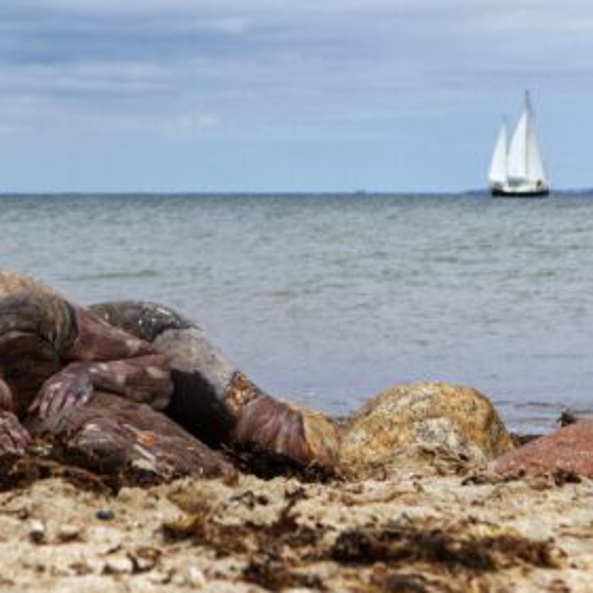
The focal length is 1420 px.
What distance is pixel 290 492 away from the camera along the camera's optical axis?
6.51 meters

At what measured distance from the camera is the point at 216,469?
709 centimetres

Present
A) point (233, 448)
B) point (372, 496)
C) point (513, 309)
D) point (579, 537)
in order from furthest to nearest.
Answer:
point (513, 309)
point (233, 448)
point (372, 496)
point (579, 537)

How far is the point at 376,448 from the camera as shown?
9304mm

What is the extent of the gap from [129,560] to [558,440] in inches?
171

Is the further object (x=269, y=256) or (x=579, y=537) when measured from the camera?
(x=269, y=256)

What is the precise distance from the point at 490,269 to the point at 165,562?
27074 mm

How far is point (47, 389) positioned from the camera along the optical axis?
762 centimetres

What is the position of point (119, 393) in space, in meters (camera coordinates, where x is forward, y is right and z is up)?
(7.80, -0.98, -0.54)

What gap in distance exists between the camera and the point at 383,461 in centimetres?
889

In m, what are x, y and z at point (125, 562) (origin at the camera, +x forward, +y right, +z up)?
(4.70, -0.57, -0.88)

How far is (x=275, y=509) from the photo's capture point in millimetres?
6005

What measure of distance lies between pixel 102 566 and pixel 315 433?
4007 mm

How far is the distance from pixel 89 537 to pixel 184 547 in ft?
1.25

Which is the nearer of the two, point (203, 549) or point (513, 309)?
point (203, 549)

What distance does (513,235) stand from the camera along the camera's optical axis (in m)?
49.7

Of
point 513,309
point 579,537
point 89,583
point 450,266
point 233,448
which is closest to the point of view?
point 89,583

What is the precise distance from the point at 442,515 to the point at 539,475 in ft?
5.89

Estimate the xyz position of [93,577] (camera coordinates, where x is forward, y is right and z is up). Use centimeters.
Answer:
(444, -64, -88)

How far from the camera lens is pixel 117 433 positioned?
6911mm

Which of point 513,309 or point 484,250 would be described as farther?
point 484,250

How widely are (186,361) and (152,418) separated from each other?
120cm

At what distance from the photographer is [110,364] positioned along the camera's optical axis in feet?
26.3
